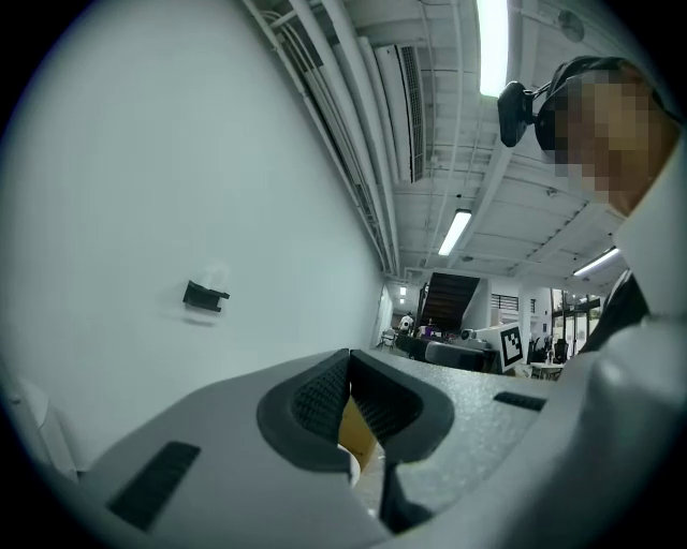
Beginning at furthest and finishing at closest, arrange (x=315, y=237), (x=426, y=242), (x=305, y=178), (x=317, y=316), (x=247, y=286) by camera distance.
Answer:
(x=426, y=242), (x=317, y=316), (x=315, y=237), (x=305, y=178), (x=247, y=286)

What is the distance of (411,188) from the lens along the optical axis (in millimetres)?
1946

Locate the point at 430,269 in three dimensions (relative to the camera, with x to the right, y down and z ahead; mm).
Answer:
(2076, -92, 3622)

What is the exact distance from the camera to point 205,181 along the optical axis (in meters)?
0.52

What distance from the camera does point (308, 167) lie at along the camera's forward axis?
113.8 centimetres

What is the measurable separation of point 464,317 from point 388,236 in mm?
3849

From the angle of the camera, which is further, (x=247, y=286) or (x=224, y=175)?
(x=247, y=286)

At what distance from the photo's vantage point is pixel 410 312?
18.517ft

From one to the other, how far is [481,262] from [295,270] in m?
3.74

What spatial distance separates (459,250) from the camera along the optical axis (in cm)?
266.2

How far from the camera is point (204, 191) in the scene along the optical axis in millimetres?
527

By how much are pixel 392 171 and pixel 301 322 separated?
1692mm

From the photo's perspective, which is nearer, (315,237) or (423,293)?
(315,237)

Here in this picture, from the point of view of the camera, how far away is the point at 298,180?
106.9 cm

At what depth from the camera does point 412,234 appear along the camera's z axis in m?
2.90

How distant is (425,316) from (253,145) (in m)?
5.44

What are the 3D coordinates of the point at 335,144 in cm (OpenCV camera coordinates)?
(-9.1, -129.7, 136.6)

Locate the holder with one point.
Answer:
(203, 295)
